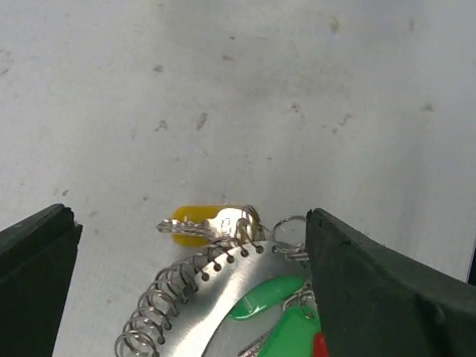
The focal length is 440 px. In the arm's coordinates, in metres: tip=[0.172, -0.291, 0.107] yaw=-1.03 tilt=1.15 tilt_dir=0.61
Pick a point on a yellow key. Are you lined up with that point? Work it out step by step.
Yellow key: at (194, 224)
Where the gripper would land if lowered vertically: (221, 240)
Error right in the picture: about -0.016 m
Error up in the picture: about 0.008 m
Picture right, in the arm's axes = (cos(yaw), sin(yaw)) = (cos(-1.03), sin(-1.03)) = (0.515, -0.857)
Picture up, in the arm's axes = (-sin(yaw), cos(yaw)) = (0.857, 0.515)
Move = error right * picture right + error up * picture up = -0.016 * (0.515, -0.857) + 0.008 * (0.857, 0.515) = (-0.001, 0.018) m
New position = tip + move = (0.172, -0.291) + (-0.001, 0.018) = (0.171, -0.273) m
Length of the move = sqrt((-0.001)^2 + 0.018^2) = 0.018 m
Lined up (within 0.02 m)? 0.018 < 0.02, so yes
